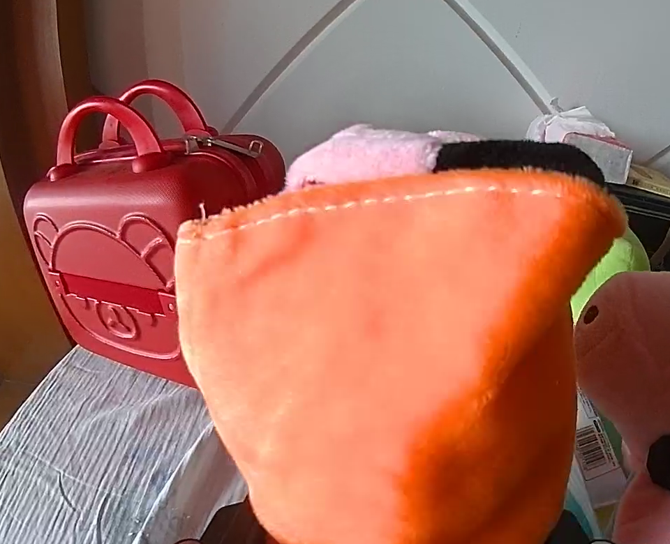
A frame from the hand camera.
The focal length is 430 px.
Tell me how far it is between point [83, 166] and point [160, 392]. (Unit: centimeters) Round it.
Around 24 cm
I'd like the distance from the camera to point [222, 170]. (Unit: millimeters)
Around 295 mm
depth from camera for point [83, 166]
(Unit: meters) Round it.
Around 0.34 m
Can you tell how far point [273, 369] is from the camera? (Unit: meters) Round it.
Around 0.08 m
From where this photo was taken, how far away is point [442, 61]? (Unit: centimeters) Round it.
Around 46 cm
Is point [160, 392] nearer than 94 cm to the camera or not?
Yes
